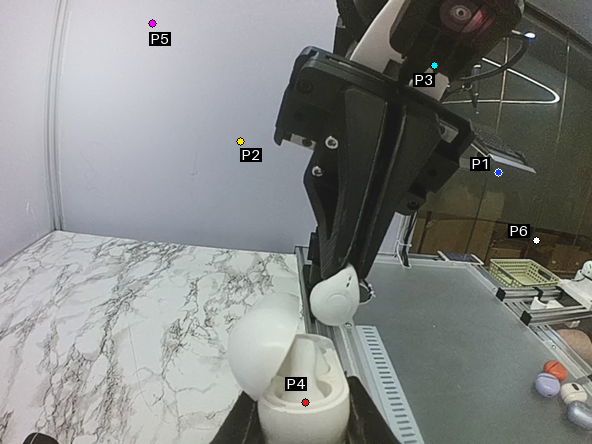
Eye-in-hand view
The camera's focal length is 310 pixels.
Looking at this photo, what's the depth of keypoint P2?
72.7 cm
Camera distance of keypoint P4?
6.5 cm
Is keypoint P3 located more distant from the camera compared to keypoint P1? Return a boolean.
False
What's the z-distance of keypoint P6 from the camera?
279.7 cm
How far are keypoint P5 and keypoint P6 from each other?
375.2 cm
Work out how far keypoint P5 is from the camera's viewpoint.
60.6 cm
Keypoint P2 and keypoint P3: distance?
67.1 cm
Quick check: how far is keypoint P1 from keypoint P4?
310.8 cm
